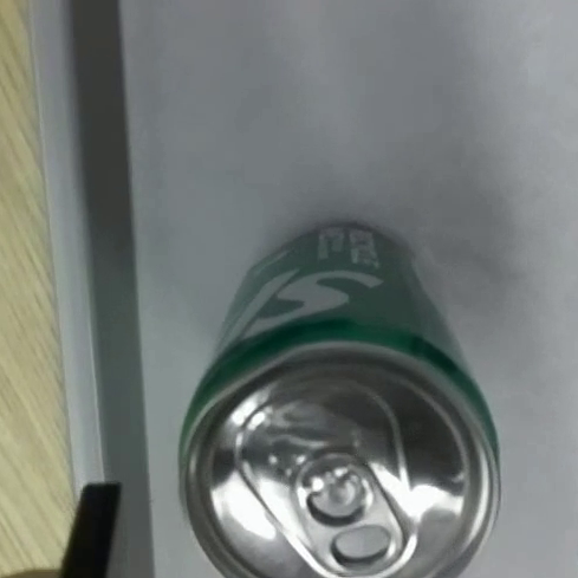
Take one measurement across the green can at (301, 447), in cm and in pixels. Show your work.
Real span ≈ 5.4 cm
Endpoints: (185, 506), (464, 366)
Span in the image = √((464 − 185)² + (506 − 366)²) = 312 px
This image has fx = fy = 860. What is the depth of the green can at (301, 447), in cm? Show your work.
Depth = focal length × real span / span in the image = 860 × 5.4 / 312 = 14.9 cm
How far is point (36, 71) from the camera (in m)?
0.219
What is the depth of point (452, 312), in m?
0.237
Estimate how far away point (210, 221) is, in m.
0.239
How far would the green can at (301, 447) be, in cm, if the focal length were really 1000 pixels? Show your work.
Depth = focal length × real span / span in the image = 1000 × 5.4 / 312 = 17.3 cm
